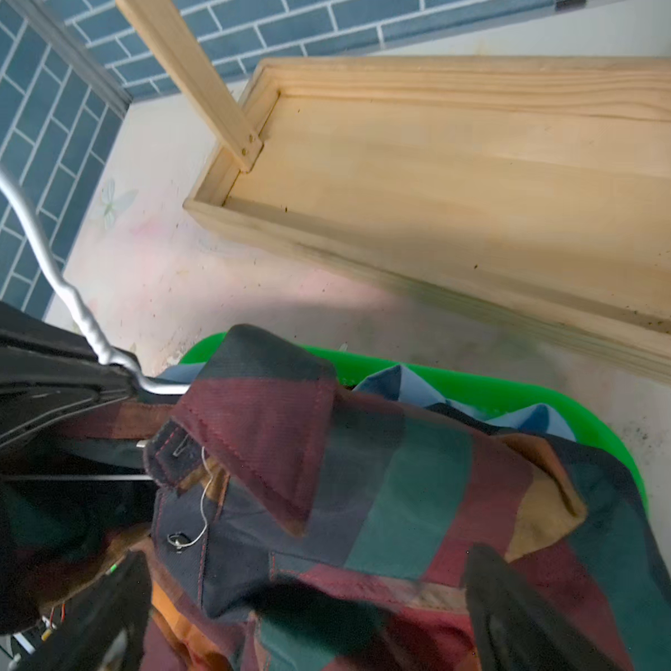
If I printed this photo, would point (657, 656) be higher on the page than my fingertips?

no

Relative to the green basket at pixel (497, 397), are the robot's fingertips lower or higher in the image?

lower

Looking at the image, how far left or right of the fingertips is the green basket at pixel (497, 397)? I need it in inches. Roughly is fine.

5 inches to the right

